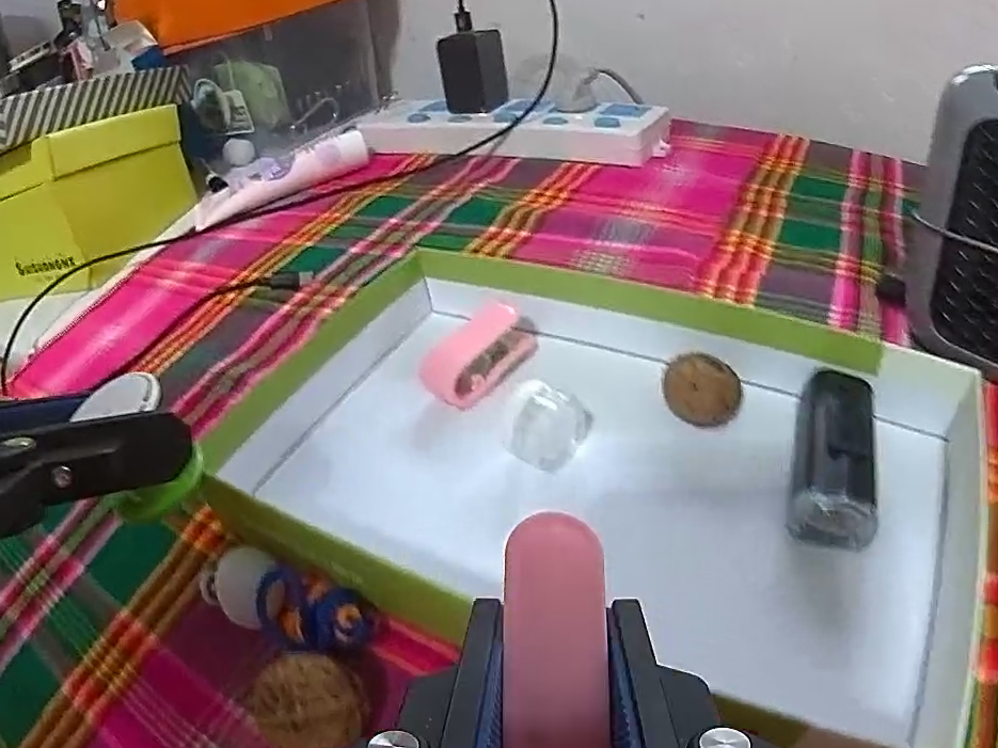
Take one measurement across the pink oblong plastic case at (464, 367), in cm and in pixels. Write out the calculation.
Actual size ≈ 4.4 cm
Opposite edges: (432, 393), (519, 323)
Apparent size = √((519 − 432)² + (393 − 323)²) = 112 px
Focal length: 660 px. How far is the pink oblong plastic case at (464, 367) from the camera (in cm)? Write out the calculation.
Distance = focal length × actual size / apparent size = 660 × 4.4 / 112 = 25.9 cm
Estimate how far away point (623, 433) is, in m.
0.237
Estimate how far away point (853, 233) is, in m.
0.341
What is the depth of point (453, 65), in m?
0.444
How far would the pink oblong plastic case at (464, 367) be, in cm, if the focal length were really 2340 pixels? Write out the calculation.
Distance = focal length × actual size / apparent size = 2340 × 4.4 / 112 = 91.9 cm
